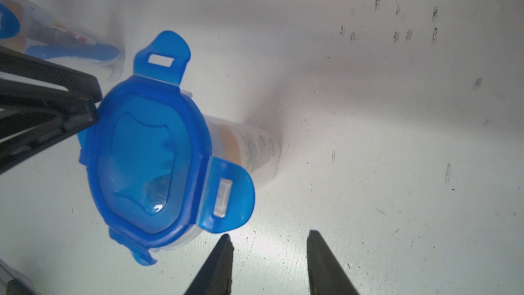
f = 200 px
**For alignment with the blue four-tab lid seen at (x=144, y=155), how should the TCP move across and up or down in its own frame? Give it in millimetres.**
left 64 mm / up 29 mm

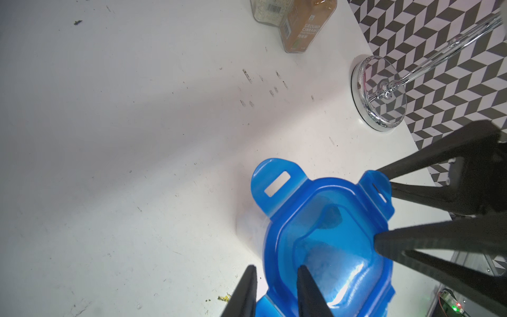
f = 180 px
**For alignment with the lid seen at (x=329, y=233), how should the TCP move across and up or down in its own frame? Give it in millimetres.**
right 38 mm / up 3 mm

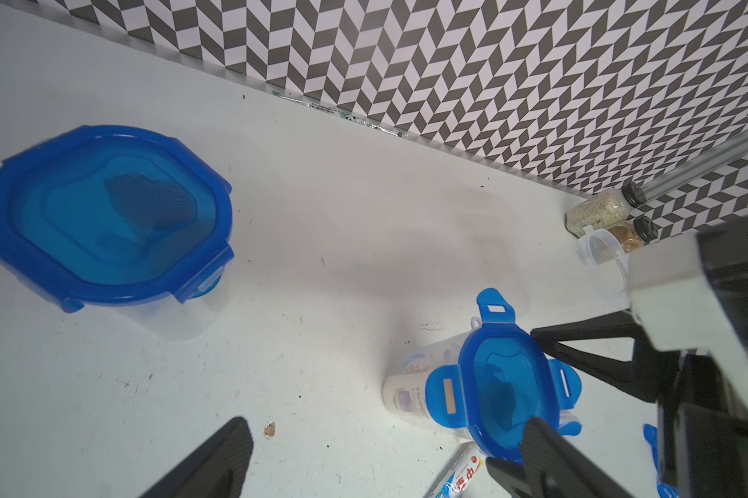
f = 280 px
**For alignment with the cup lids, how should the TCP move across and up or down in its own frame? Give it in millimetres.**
left 134 mm / up 49 mm

